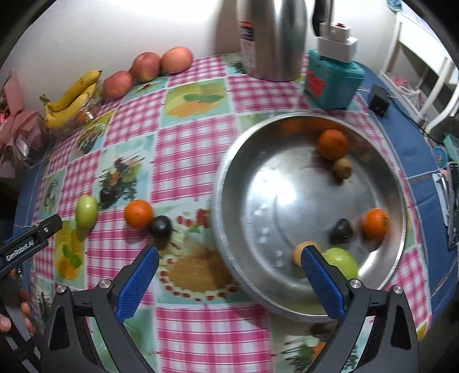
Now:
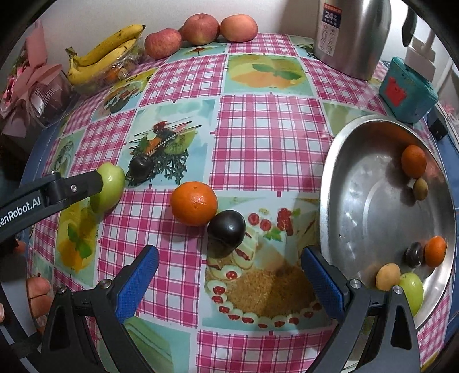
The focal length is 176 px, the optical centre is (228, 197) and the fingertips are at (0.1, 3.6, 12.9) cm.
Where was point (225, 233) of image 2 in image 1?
[157, 231]
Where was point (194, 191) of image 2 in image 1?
[135, 205]
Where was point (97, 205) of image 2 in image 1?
[82, 227]
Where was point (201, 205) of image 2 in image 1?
[139, 214]
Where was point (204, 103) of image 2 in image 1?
[147, 139]
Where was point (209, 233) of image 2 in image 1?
[148, 232]
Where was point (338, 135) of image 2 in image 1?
[236, 142]
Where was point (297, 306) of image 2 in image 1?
[221, 282]
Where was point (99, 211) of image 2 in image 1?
[84, 230]
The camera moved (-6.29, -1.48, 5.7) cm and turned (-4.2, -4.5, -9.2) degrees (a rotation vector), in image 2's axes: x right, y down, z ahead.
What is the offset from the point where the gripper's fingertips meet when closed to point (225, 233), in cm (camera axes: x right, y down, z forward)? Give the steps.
In image 1: (157, 231)
Lens distortion: too large to triangulate
Depth ≈ 12.2 cm
Right of the camera = (x - centre x) * depth / focal length = (225 - 228) * 12.2 / 176 = -0.2 cm
Down from the camera = (y - centre y) * depth / focal length = (233 - 197) * 12.2 / 176 = 2.5 cm
From the fingertips = (right, down, depth) - fingertips = (-0.2, 2.5, 12.2) - (0.1, 3.6, 12.9) = (-0.3, -1.1, -0.7) cm
Between the fingers? maybe
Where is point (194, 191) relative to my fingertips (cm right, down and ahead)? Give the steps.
In image 1: (135, 205)
Lens distortion: too large to triangulate
Depth ≈ 12.4 cm
Right of the camera = (x - centre x) * depth / focal length = (194 - 228) * 12.4 / 176 = -2.4 cm
Down from the camera = (y - centre y) * depth / focal length = (191 - 197) * 12.4 / 176 = -0.4 cm
From the fingertips = (right, down, depth) - fingertips = (-2.4, -0.4, 12.4) - (0.1, 3.6, 12.9) = (-2.5, -4.0, -0.5) cm
Between the fingers? no
